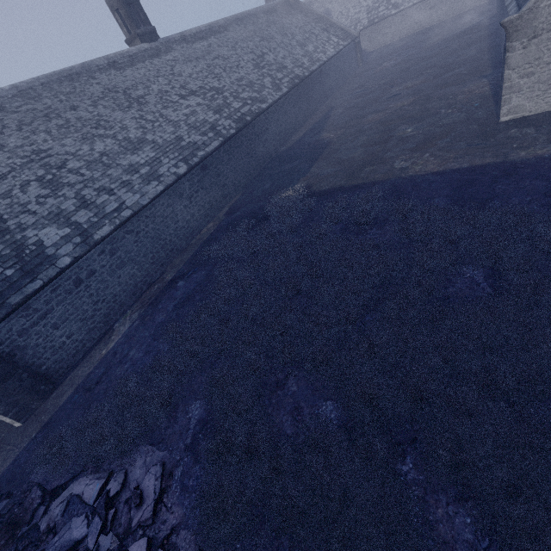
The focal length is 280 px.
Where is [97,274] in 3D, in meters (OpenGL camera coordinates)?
(-6.99, 0.05, -10.83)

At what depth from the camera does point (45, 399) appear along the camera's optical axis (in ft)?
30.5

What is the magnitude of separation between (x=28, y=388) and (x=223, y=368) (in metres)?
7.23

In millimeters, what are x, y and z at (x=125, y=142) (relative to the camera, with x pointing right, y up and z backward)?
(-7374, 6529, -13523)

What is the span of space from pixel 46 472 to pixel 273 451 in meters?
6.24

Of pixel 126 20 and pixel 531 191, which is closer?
pixel 531 191

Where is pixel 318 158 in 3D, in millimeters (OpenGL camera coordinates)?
(2482, 6795, -16047)

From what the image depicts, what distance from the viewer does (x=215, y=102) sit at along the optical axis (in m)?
17.4

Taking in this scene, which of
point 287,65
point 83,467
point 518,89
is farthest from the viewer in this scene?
point 287,65

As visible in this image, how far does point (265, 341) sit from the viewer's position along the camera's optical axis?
7.18m

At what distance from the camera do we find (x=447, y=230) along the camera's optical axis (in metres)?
7.48

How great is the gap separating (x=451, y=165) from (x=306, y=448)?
10.6m

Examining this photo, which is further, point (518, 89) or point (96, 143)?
point (96, 143)

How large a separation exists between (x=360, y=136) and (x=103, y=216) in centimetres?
1406

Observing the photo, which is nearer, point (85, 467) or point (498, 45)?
point (85, 467)

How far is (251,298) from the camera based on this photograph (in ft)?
27.0

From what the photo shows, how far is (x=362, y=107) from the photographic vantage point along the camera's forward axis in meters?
20.3

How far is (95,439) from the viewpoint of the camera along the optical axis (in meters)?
6.77

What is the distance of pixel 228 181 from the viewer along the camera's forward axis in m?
16.4

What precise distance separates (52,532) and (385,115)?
21982 mm

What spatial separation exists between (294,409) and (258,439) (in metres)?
0.92

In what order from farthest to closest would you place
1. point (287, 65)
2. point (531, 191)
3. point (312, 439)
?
point (287, 65), point (531, 191), point (312, 439)

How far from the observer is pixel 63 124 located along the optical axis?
42.7ft
